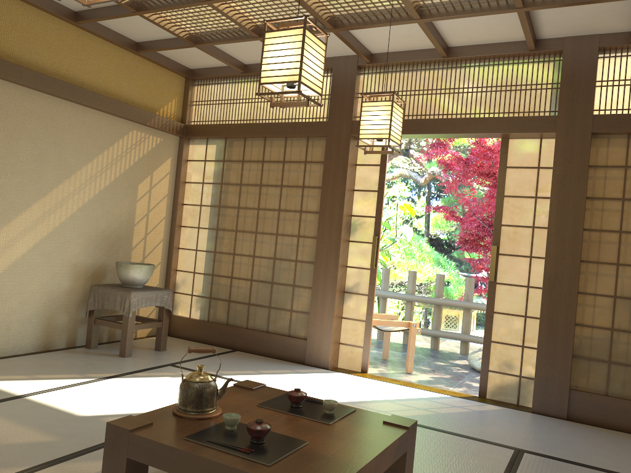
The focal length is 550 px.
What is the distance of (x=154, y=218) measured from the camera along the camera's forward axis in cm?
592

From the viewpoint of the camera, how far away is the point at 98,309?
5074 millimetres

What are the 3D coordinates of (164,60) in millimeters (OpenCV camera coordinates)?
(-1595, -1862, 5762)

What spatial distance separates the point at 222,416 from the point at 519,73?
3.72m

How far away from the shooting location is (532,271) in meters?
4.55

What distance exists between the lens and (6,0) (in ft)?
14.1

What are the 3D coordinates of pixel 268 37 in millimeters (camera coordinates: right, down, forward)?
(-216, -912, 2509)

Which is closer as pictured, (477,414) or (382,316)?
(477,414)

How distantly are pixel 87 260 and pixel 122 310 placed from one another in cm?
70

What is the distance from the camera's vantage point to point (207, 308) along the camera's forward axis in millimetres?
5945

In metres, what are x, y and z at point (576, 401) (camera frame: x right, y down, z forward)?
(2.01, 1.27, 4.20)

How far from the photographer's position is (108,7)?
4.60 m

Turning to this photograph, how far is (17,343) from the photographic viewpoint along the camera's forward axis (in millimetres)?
4614

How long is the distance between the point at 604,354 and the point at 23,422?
401 cm

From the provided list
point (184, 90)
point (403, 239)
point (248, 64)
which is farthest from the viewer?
point (403, 239)

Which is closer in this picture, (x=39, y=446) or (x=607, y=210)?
(x=39, y=446)

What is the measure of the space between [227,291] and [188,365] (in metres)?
1.21

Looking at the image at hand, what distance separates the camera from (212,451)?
2.04m

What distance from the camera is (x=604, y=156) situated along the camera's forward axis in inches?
168

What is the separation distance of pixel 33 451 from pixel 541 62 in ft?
14.7

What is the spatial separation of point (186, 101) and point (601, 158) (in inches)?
166

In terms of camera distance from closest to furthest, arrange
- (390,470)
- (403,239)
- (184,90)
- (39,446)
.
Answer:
(390,470), (39,446), (184,90), (403,239)

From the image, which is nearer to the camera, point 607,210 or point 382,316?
point 607,210
